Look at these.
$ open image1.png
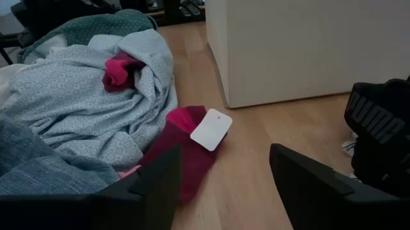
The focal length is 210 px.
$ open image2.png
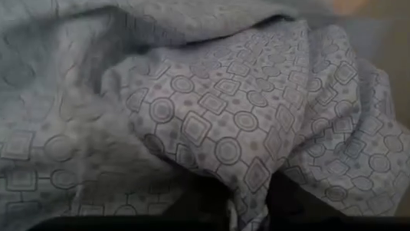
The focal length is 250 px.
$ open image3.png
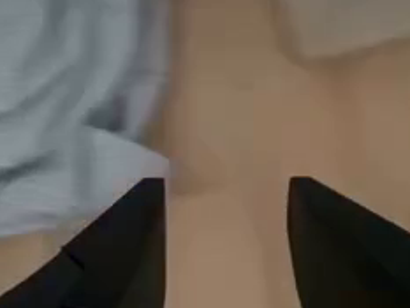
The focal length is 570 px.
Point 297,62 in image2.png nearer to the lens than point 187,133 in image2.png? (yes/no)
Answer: no
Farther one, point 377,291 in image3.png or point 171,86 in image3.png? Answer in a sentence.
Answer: Checking point 377,291 in image3.png against point 171,86 in image3.png, the farther from the camera turns out to be point 171,86 in image3.png.
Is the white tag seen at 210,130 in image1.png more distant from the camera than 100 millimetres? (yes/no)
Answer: yes
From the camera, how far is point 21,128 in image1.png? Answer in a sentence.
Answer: The picture puts point 21,128 in image1.png at a depth of 170 millimetres.
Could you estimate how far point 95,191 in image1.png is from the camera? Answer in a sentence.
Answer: Measured from the camera, point 95,191 in image1.png is 145 millimetres away.
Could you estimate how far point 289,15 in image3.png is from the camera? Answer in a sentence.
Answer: The range from the camera to point 289,15 in image3.png is 361 millimetres.
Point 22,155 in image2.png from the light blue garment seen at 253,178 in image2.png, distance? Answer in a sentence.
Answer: Taking depth into account, point 22,155 in image2.png and the light blue garment seen at 253,178 in image2.png are 77 millimetres apart.
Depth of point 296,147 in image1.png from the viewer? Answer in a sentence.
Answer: The range from the camera to point 296,147 in image1.png is 259 millimetres.
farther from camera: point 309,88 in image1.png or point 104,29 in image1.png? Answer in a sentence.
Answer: Seen from the camera, of point 309,88 in image1.png and point 104,29 in image1.png the further one is point 104,29 in image1.png.
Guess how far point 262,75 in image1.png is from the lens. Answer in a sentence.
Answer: The distance between the camera and point 262,75 in image1.png comes out to 286 millimetres.
